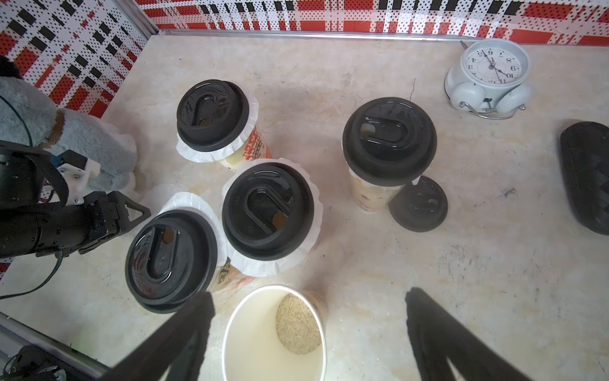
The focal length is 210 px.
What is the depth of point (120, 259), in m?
0.410
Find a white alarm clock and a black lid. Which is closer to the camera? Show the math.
White alarm clock: pixel (485, 88), depth ~ 35.7 cm
Black lid: pixel (390, 140), depth ~ 20.5 cm
Comparison: 20.5 < 35.7
Closer: black lid
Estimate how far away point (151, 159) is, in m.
0.481
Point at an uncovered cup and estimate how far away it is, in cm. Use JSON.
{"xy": [257, 359], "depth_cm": 21.4}
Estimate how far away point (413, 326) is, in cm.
8.9
